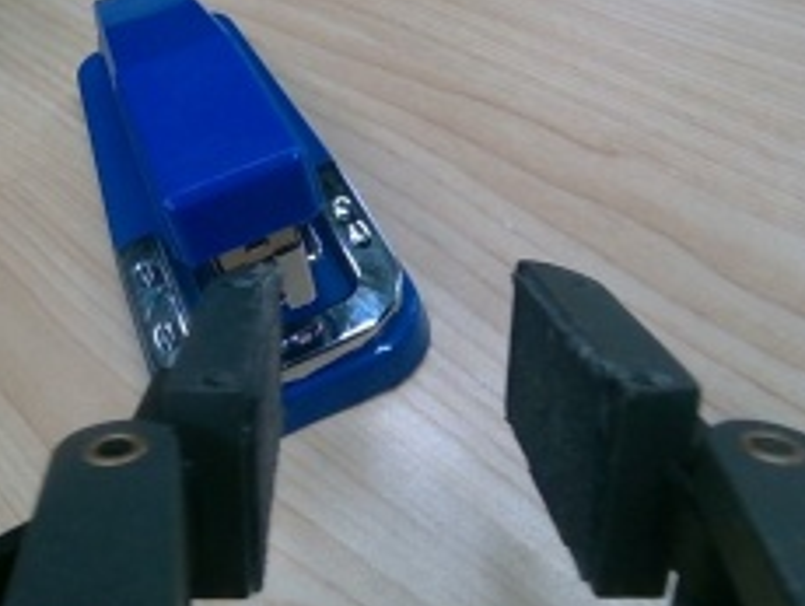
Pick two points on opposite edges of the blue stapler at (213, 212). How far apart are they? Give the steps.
Actual size ≈ 5.4 cm
Edge pixels: (120, 269), (324, 146)
Apparent size = √((324 − 120)² + (269 − 146)²) = 238 px
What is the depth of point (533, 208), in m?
0.178
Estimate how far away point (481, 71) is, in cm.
21.0
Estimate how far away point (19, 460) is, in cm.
15.8
